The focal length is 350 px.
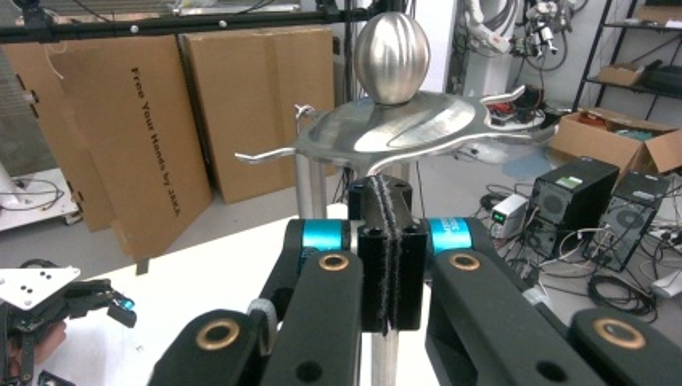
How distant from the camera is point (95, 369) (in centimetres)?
47.3

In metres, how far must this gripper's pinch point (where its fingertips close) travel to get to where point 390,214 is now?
0.021

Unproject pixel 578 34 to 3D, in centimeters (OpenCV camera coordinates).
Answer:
(175.5, -116.7, 257.1)

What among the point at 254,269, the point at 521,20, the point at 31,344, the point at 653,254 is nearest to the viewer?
the point at 31,344

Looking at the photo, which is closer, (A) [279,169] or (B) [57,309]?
(B) [57,309]

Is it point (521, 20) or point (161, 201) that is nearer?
point (161, 201)

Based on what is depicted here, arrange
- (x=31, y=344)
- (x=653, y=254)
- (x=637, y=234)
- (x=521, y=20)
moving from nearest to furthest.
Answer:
(x=31, y=344), (x=637, y=234), (x=653, y=254), (x=521, y=20)

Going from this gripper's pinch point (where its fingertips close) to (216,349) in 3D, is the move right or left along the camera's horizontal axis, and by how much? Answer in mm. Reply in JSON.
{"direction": "left", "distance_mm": 27}

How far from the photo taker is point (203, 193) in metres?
1.905

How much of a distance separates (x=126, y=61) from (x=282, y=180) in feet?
3.306

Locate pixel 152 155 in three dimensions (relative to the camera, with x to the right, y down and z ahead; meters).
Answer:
(-0.822, -0.159, 1.508)

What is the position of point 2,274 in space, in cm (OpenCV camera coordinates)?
(-35.6, 8.7, 36.5)

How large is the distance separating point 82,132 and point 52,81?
41.1 cm

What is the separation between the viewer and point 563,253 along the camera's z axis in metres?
1.529

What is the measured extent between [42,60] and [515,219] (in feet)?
6.809

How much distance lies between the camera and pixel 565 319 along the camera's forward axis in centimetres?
128.0

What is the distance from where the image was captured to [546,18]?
2.447 meters

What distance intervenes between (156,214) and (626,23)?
3063mm

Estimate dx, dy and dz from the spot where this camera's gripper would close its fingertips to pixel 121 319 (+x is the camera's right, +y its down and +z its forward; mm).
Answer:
(-299, 162, 345)

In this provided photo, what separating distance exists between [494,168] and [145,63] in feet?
6.791

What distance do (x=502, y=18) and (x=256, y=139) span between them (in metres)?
1.905

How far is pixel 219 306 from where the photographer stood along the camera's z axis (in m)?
0.579

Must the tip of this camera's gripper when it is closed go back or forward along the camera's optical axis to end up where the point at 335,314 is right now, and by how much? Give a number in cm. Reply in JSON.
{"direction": "back", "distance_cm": 5.6}

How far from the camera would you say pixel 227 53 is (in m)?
1.644

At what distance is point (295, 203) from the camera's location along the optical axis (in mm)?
1978

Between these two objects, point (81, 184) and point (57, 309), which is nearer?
point (57, 309)

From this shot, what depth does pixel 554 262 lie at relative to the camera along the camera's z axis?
60.40 inches
